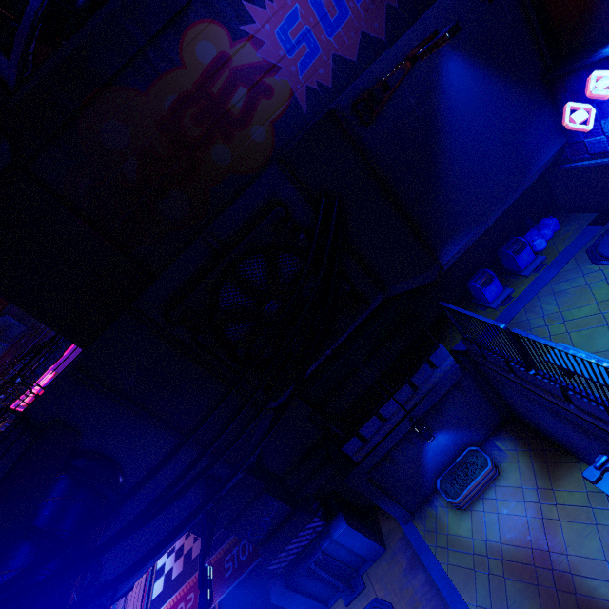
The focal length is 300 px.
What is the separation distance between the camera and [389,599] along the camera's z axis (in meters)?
11.2

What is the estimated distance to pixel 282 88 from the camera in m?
8.96

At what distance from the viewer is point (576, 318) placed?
30.3 ft

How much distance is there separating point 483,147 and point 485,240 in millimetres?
4881

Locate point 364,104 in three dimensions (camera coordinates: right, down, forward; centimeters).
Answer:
(144, -476, 723)

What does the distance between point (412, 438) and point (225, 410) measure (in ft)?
22.9

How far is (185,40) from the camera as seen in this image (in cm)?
803

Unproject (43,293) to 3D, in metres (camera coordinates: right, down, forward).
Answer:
(-7.29, -0.31, 8.50)

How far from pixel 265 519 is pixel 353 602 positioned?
501cm

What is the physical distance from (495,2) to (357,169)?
5.27m

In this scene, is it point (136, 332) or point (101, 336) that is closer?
point (101, 336)

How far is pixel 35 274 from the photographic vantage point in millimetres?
8328

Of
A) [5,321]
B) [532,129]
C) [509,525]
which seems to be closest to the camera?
[532,129]

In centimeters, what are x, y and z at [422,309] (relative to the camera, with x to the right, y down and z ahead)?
(482, 21, 1249)

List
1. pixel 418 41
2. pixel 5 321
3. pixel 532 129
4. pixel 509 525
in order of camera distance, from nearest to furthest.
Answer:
1. pixel 418 41
2. pixel 532 129
3. pixel 509 525
4. pixel 5 321

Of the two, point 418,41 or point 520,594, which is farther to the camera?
point 520,594

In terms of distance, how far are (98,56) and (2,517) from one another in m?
9.99

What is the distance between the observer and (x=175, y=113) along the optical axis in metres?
8.39

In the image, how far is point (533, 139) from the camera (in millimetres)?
9000

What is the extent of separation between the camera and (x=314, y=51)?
29.3ft

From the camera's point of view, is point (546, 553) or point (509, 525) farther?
point (509, 525)

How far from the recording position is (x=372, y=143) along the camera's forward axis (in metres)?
7.70

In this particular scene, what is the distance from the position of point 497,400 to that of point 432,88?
36.2 ft
